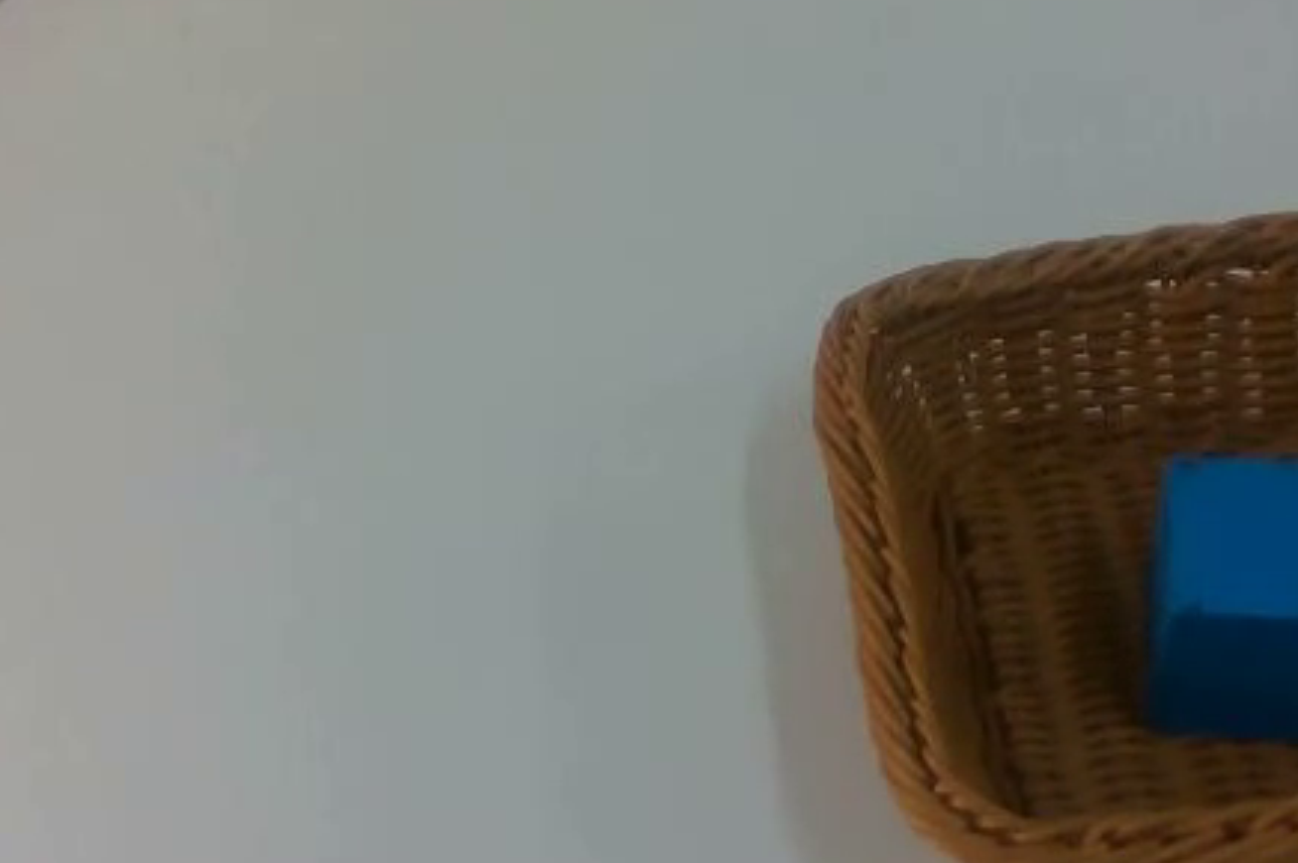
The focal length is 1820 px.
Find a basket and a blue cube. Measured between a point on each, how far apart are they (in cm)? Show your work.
Basket: pixel (864, 495), depth ≈ 44.8 cm
Blue cube: pixel (1272, 593), depth ≈ 42.1 cm
Gap in the image plane ≈ 9.4 cm
Depth gap = 44.8 - 42.1 = 2.7 cm
Straight-line distance = √(gap in the image plane² + depth gap²) = √(9.4² + 2.7²) = 9.8 cm
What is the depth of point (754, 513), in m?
0.531
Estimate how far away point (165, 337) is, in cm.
60.1
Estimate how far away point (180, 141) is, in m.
0.670
